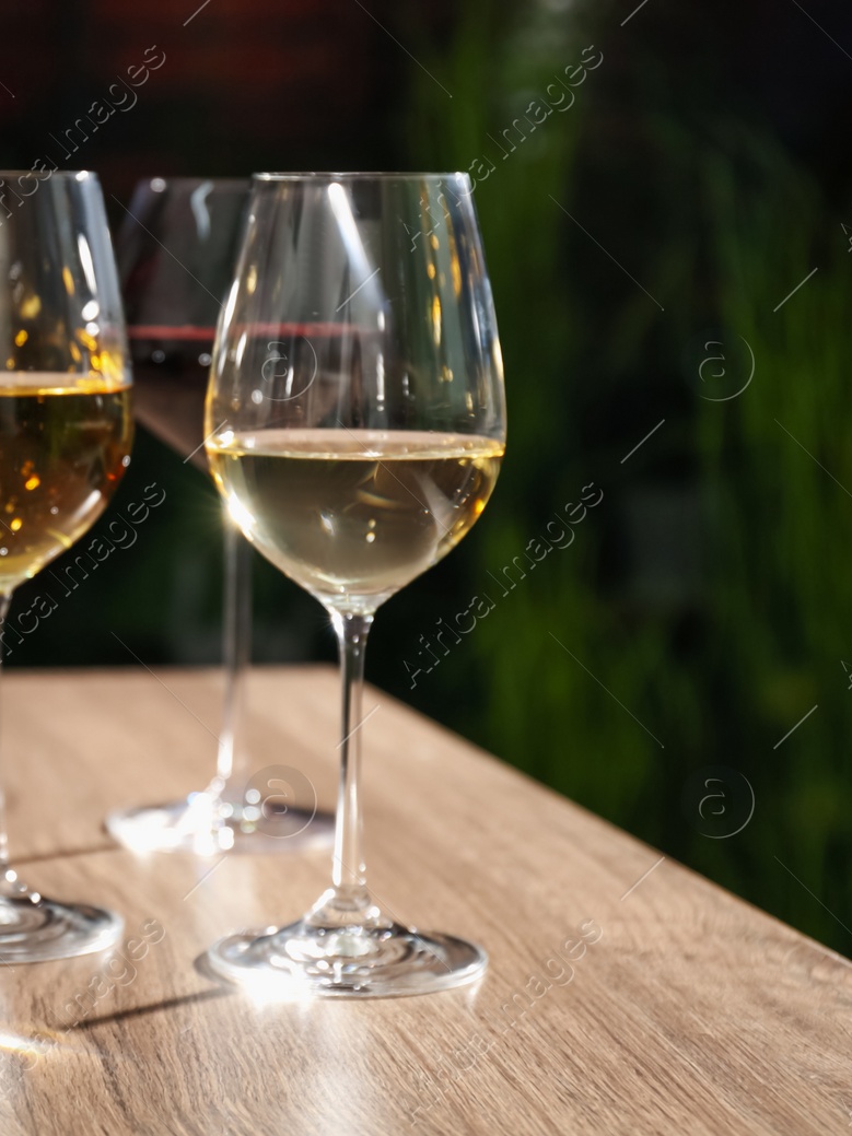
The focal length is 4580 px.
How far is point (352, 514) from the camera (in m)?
1.179
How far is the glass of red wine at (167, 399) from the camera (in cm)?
140.5
